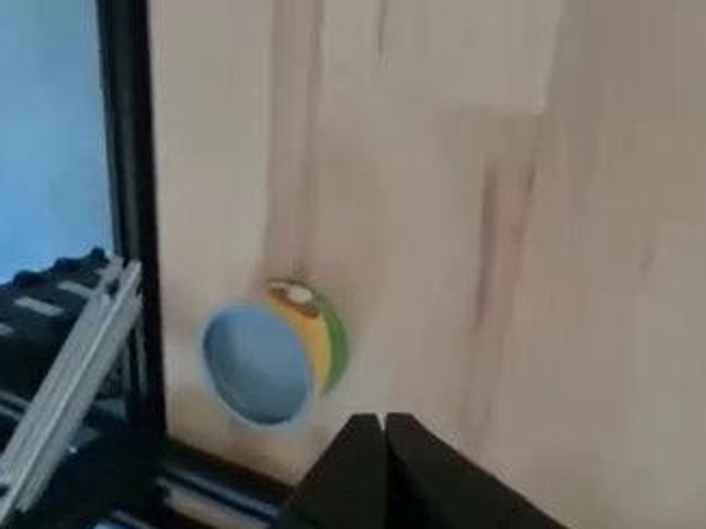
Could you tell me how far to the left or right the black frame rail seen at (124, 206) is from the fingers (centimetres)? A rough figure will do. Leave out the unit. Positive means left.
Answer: 12
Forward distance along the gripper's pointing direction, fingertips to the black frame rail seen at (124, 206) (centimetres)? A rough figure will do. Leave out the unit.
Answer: 28
